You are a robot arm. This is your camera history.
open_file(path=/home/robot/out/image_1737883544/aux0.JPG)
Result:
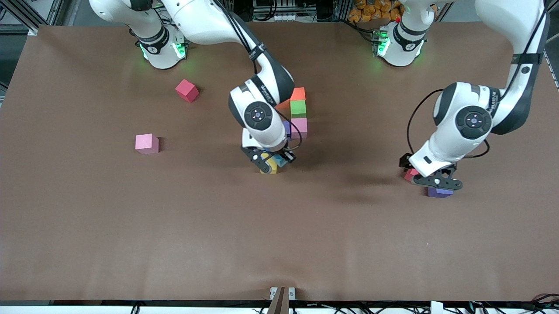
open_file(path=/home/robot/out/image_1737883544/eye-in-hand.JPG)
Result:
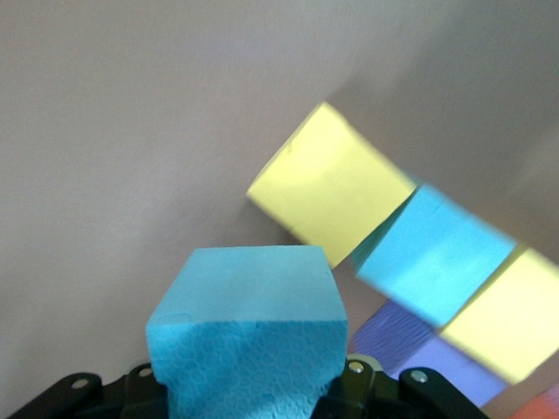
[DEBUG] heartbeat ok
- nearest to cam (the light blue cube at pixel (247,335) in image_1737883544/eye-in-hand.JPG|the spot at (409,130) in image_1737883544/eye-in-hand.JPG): the light blue cube at pixel (247,335) in image_1737883544/eye-in-hand.JPG
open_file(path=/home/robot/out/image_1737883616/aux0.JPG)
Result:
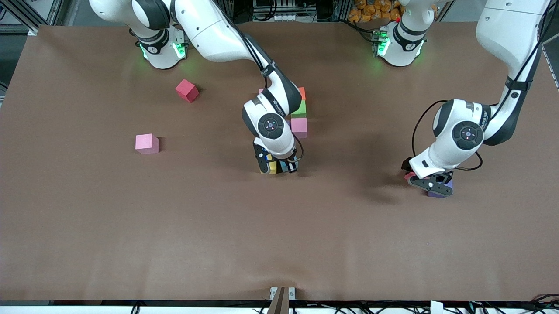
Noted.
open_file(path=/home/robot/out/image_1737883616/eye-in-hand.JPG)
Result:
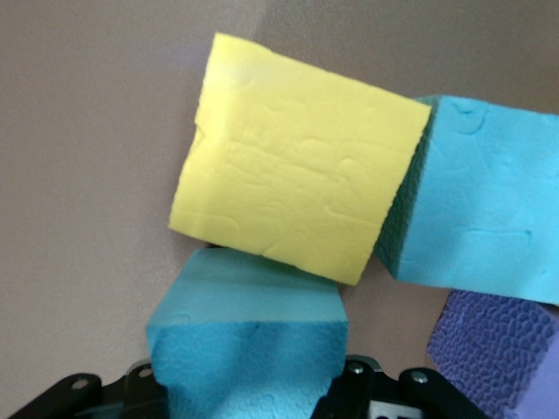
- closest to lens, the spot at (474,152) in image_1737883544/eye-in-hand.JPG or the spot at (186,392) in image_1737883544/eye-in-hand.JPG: the spot at (186,392) in image_1737883544/eye-in-hand.JPG
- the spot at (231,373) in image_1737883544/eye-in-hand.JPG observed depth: 102 mm
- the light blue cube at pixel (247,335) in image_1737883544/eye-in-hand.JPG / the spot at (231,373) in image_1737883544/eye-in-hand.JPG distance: 14 mm
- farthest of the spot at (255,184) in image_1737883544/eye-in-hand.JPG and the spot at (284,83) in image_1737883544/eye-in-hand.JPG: the spot at (284,83) in image_1737883544/eye-in-hand.JPG
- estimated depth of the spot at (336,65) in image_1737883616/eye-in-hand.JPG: 148 mm
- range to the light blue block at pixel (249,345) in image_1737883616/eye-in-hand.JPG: 98 mm
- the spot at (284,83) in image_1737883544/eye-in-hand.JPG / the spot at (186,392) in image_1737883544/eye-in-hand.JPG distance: 180 mm
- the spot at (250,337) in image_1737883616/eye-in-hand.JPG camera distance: 98 mm
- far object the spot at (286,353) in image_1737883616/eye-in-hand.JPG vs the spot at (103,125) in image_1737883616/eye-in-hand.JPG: the spot at (103,125) in image_1737883616/eye-in-hand.JPG
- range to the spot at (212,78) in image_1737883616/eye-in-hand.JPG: 90 mm
